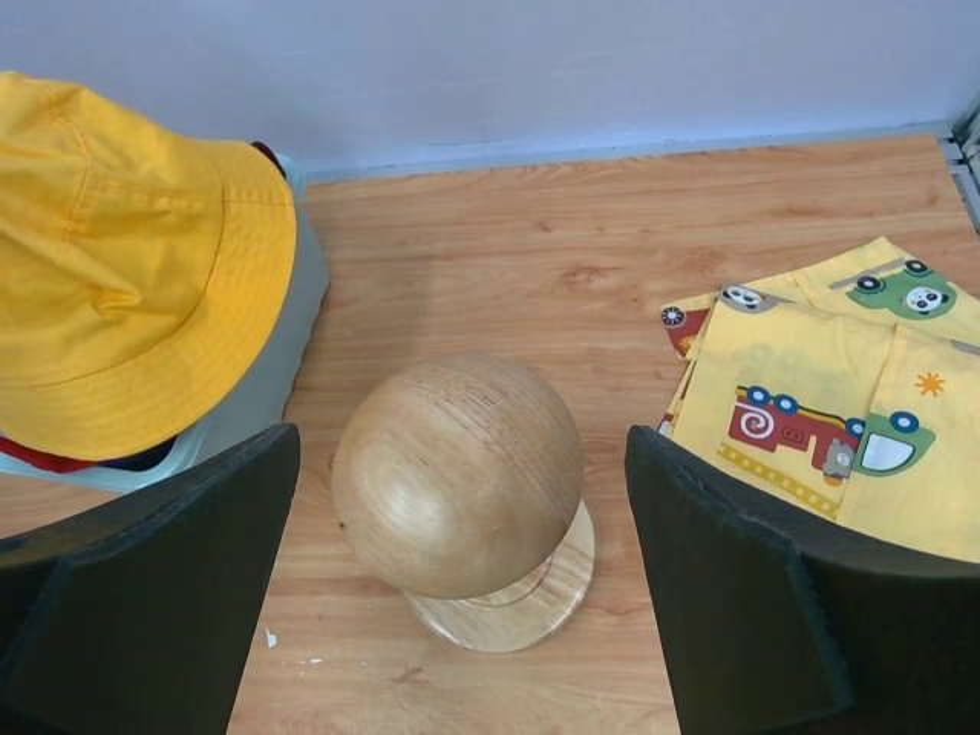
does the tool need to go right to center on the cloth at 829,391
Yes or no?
yes
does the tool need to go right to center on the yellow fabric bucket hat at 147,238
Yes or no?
no
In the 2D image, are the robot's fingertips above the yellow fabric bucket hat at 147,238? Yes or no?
no
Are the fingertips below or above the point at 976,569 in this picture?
above
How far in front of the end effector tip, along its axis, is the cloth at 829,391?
~21.3 centimetres
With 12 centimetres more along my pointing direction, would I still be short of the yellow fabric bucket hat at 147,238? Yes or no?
yes
